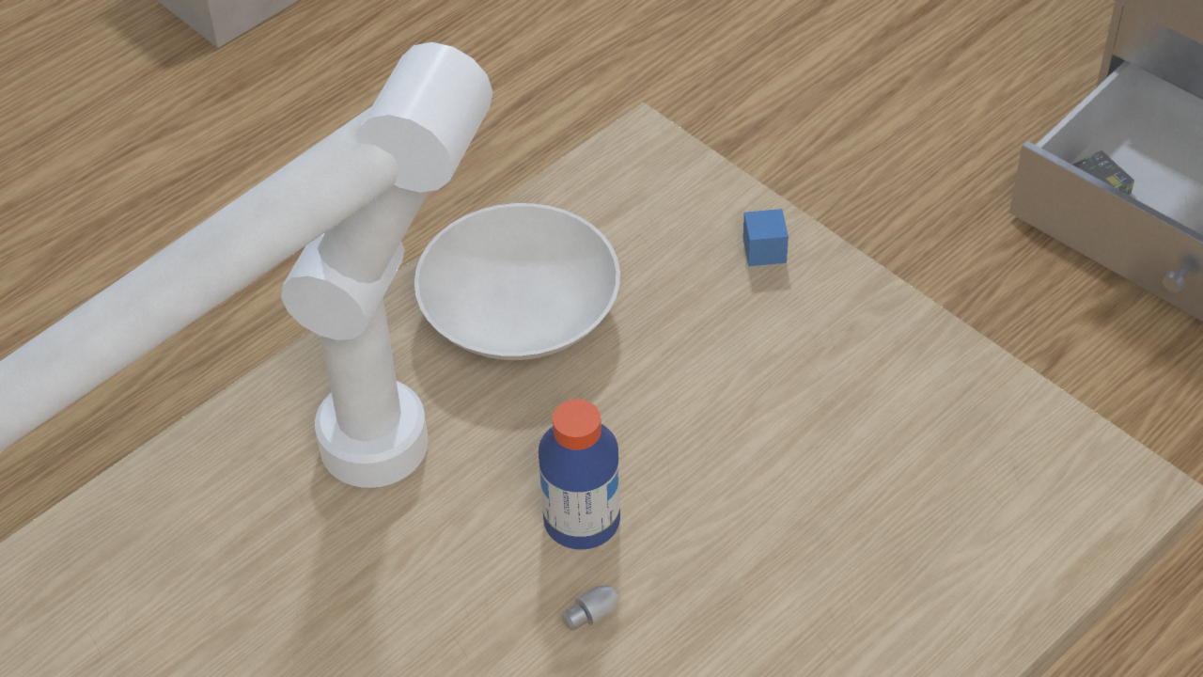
[INFO] camera range to the bowl seen at column 517, row 280: 1.46 m
[INFO] camera depth of the plug seen at column 591, row 607: 1.26 m
[INFO] the cube seen at column 765, row 237 depth beyond the bottle seen at column 579, row 477: 0.20 m
[INFO] point column 181, row 339–the cube seen at column 765, row 237 distance: 1.32 m
[INFO] point column 343, row 170 depth (from camera): 1.10 m
